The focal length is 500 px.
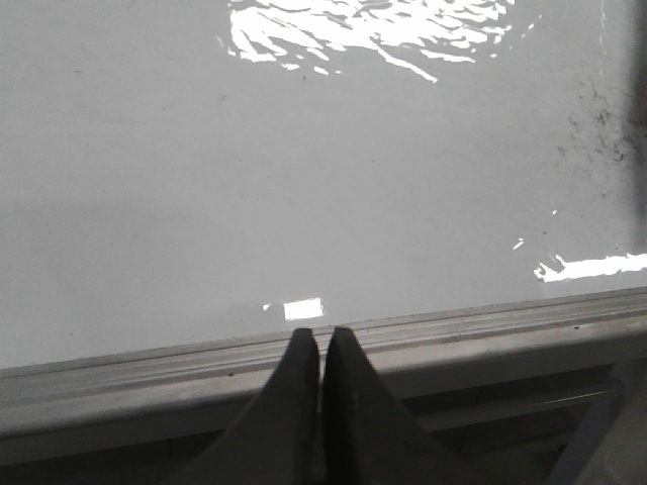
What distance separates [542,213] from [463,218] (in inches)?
1.28

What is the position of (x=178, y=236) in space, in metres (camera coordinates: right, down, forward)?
(-0.046, 0.005, 0.159)

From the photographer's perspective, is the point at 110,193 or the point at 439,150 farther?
the point at 439,150

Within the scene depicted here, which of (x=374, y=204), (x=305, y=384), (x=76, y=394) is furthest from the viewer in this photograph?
(x=374, y=204)

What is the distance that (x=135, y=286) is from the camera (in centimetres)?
15.4

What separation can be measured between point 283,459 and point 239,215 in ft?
0.348

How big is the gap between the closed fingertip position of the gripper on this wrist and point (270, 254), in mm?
56

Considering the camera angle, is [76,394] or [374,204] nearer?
[76,394]

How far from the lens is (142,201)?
0.516ft

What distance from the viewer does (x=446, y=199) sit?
181 millimetres

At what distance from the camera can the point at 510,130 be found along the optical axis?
0.190 m

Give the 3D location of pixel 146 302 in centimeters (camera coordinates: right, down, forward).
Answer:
(-5.5, 2.5, 15.4)

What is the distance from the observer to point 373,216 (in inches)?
6.85

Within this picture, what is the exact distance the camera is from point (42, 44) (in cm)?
15.5

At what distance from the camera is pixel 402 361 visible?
0.543ft

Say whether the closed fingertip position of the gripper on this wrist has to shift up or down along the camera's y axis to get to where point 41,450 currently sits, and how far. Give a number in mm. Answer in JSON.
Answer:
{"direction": "down", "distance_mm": 30}

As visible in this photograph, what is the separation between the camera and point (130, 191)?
0.157m

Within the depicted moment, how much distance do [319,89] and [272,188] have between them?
3.9 centimetres

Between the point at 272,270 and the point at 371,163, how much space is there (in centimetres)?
5.1

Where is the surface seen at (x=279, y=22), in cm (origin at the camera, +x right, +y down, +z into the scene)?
(-1.5, -6.9, 17.3)

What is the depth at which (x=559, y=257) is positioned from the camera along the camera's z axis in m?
0.189

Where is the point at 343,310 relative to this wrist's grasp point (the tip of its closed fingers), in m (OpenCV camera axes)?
(0.007, -0.003, 0.052)

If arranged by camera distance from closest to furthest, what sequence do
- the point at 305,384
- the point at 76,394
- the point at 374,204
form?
1. the point at 305,384
2. the point at 76,394
3. the point at 374,204

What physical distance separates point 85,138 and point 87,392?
7.6cm

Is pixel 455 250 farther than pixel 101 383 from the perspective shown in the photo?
Yes

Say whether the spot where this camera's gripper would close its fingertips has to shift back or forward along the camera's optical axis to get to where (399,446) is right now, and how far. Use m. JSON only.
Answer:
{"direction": "back", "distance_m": 0.047}

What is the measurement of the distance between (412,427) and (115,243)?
0.114 m
